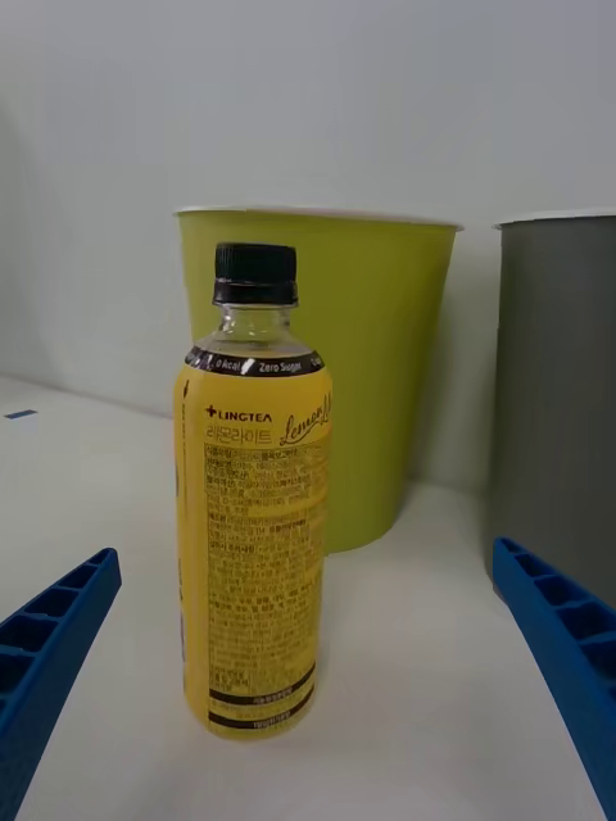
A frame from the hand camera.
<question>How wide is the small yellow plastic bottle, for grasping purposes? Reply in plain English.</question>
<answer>About 58 millimeters, judging by the image.</answer>
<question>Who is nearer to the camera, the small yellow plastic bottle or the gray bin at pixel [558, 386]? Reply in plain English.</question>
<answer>I'd say the small yellow plastic bottle.</answer>
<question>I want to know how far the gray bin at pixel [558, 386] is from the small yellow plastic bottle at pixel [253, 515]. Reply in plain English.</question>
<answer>I get 166 millimeters.</answer>
